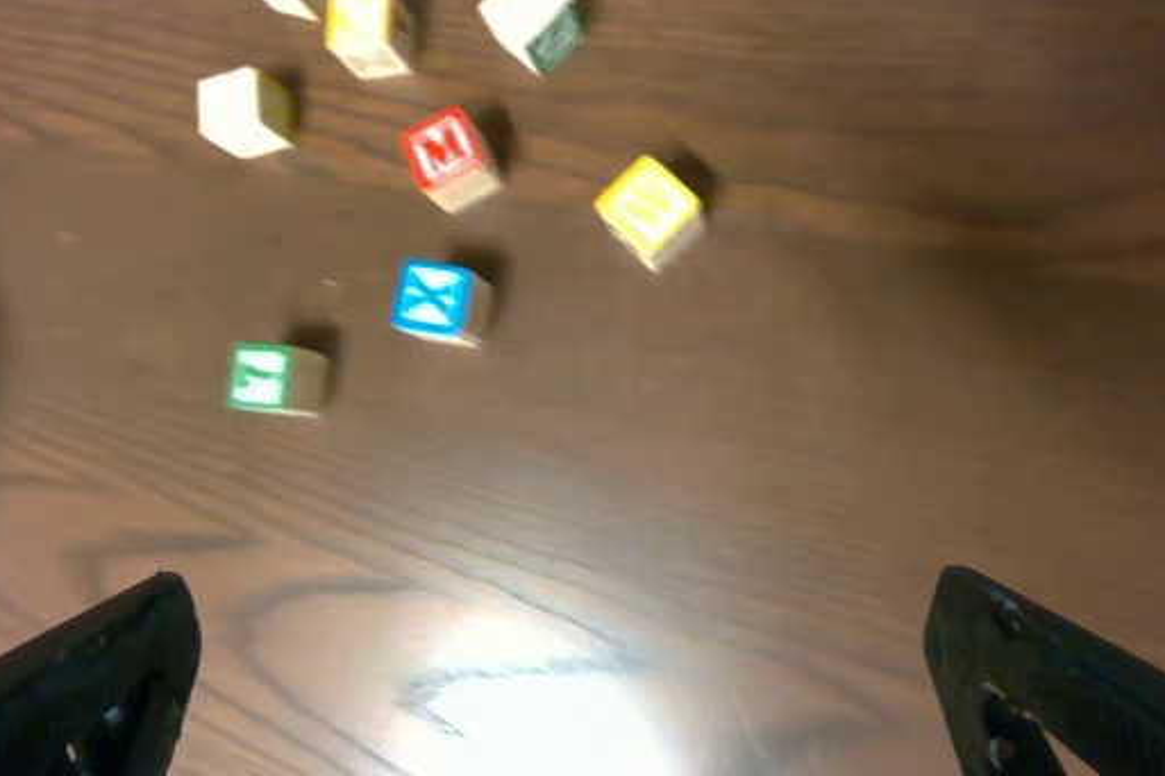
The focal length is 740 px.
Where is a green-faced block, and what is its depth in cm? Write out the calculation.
Position in the image: (278, 370)
Endpoints: (231, 374), (326, 383)
Span in pixels = √((326 - 231)² + (383 - 374)²) = 95 px
True span ≈ 4.2 cm
Distance = focal length · true span / span in pixels = 740 · 4.2 / 95 = 32.7 cm
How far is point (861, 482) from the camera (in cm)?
28.5
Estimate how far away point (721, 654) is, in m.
0.29
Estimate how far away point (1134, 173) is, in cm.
27.4
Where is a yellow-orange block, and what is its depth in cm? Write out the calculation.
Position in the image: (648, 207)
Endpoints: (618, 178), (685, 246)
Span in pixels = √((685 - 618)² + (246 - 178)²) = 95 px
True span ≈ 3.9 cm
Distance = focal length · true span / span in pixels = 740 · 3.9 / 95 = 30.4 cm
